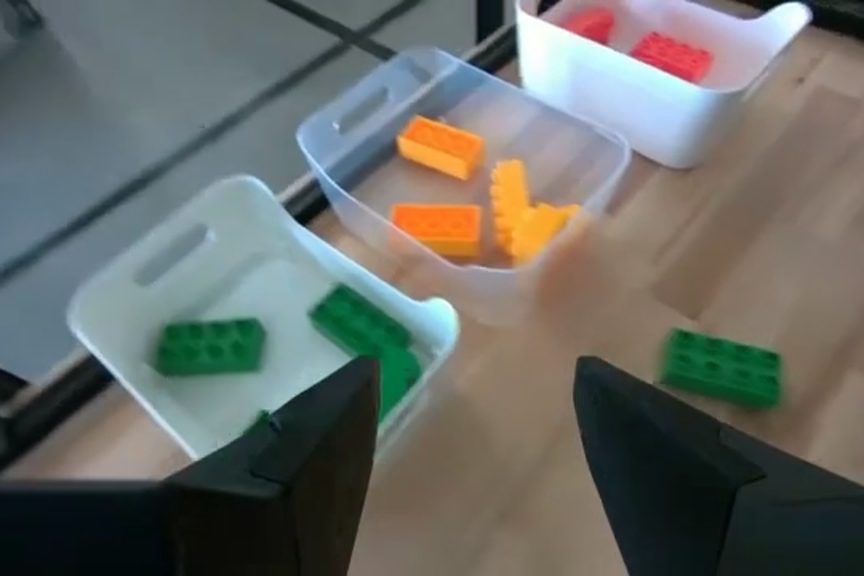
Check whether the width of the green block seen at x=216, y=346 is under 0.65 in. Reply YES or NO. Answer: NO
Tell me how far into the scene the green block seen at x=216, y=346 sits, measured from the camera. Answer: It's 14 in away.
Find the distance between the green block seen at x=216, y=346 and the orange block seen at x=444, y=224. Answer: Straight line: 7 in.
